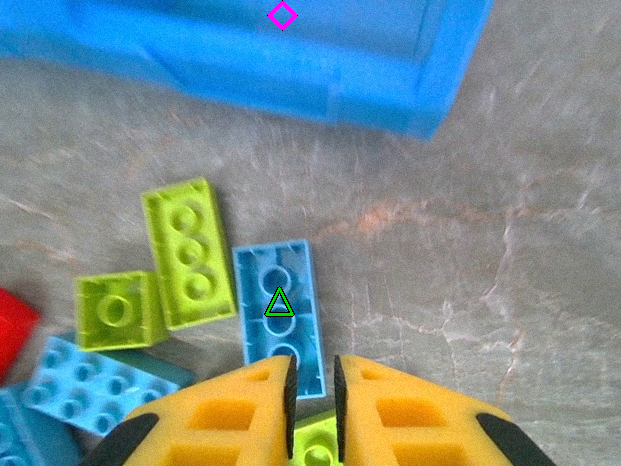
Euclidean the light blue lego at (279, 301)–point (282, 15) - 5.6 inches
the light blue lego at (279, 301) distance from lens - 6.4 inches
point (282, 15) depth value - 7.5 inches
